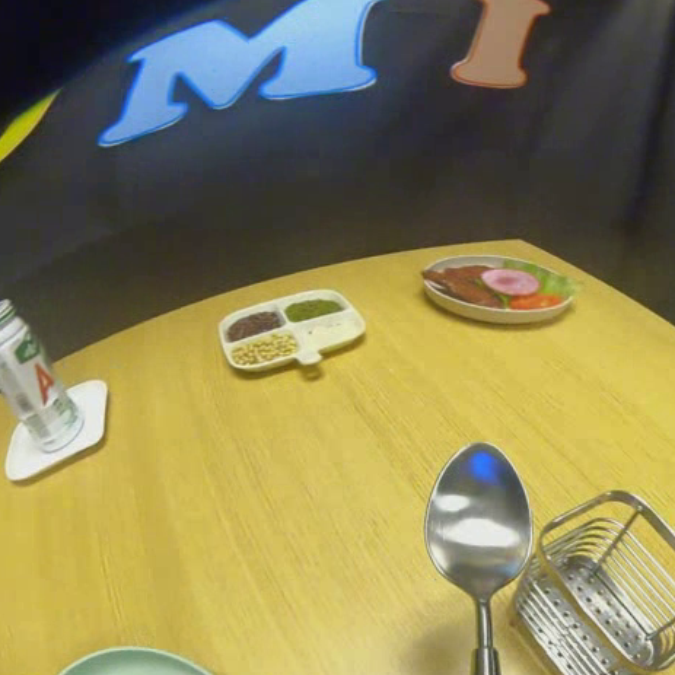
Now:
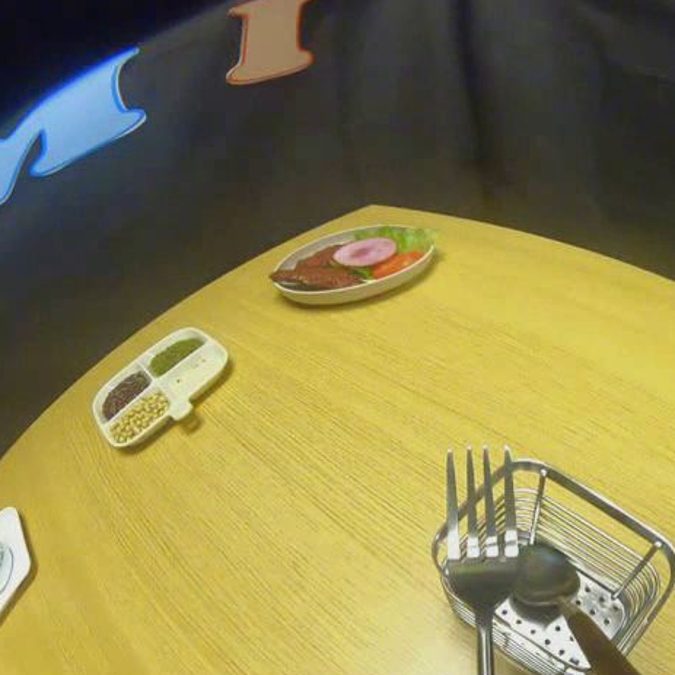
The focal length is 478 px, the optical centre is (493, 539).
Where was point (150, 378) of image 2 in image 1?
[285, 320]
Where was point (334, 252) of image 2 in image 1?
[482, 272]
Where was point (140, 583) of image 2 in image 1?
[209, 494]
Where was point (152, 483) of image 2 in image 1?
[257, 410]
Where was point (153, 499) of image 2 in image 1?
[252, 426]
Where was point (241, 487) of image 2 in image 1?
[343, 445]
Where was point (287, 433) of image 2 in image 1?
[402, 414]
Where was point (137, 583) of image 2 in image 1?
[206, 493]
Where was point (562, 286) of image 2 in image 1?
out of view
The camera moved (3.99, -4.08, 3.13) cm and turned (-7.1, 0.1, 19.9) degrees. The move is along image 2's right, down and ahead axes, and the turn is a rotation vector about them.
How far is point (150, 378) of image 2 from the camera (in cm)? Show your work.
Match in image 1: (285, 320)
Lens distortion: too large to triangulate
Depth by eye ≈ 39.9 cm
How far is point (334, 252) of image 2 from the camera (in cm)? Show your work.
Match in image 1: (482, 272)
Lens distortion: too large to triangulate
Depth by eye ≈ 48.0 cm
